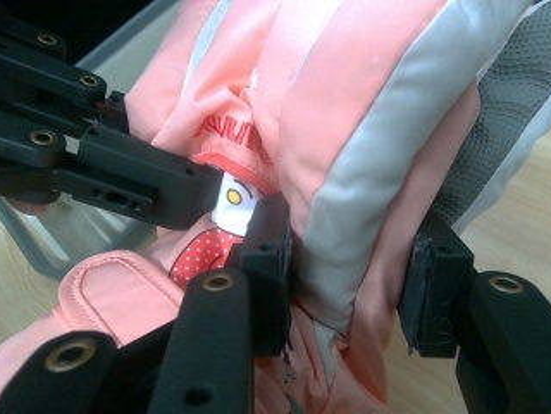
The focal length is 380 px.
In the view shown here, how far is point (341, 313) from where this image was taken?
8.4cm

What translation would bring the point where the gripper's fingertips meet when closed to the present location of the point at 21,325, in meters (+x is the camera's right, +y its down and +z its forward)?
(-0.226, 0.091, 0.212)

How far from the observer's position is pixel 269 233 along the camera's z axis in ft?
0.248

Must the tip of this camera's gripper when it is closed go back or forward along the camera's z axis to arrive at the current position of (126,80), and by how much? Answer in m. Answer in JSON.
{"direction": "forward", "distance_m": 0.257}

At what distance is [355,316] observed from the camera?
8.4 centimetres

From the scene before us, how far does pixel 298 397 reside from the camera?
8.0cm

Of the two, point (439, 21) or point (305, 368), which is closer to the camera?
point (439, 21)

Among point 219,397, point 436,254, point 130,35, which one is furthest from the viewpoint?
point 130,35

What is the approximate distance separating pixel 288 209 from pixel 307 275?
15 mm

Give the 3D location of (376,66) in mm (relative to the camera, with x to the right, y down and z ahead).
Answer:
(17, -23, 60)

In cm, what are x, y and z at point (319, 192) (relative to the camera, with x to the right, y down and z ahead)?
(0.9, -0.3, 7.1)

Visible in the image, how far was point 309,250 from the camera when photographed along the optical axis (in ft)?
0.260

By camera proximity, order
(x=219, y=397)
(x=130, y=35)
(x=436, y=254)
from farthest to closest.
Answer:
(x=130, y=35) > (x=436, y=254) > (x=219, y=397)

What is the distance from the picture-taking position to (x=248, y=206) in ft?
0.301

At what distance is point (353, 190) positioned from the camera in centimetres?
6.8

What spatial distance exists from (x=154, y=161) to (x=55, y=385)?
5.0 centimetres

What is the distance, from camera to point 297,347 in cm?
8.2

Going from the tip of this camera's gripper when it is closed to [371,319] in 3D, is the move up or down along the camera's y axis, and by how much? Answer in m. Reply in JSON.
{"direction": "down", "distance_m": 0.019}

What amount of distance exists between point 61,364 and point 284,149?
5.2 centimetres

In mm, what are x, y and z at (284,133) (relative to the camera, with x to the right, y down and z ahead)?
(2, -15, 77)

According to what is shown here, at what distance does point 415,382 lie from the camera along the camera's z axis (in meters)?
0.213

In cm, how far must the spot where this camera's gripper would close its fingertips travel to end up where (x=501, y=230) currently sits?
18.7

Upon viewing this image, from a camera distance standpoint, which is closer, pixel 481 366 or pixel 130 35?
pixel 481 366

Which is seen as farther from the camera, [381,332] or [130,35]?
[130,35]

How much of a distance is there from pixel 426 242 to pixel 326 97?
1.40 inches
